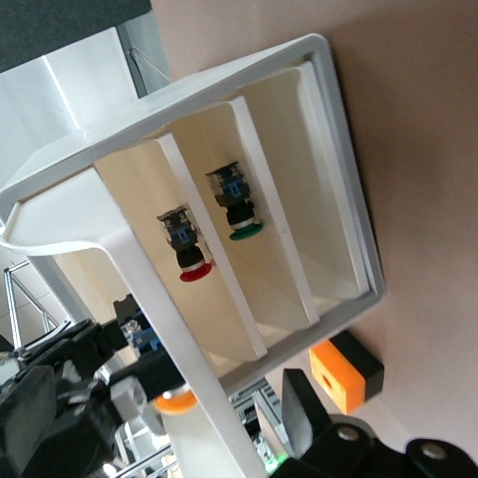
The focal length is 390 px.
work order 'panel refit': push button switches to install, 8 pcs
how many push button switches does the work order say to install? the work order says to install 8 pcs.
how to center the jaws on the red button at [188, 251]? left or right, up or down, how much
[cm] right 0.6 centimetres and up 3.1 centimetres
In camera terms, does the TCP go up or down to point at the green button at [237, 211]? up
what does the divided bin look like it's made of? it looks like it's made of light-colored plastic.
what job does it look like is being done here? sorting or picking push buttons
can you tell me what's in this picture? a tilted view from a robot or gripper camera shows a pale divided bin holding push buttons with red and green caps, with an orange and black block and some metal and black hardware around it.
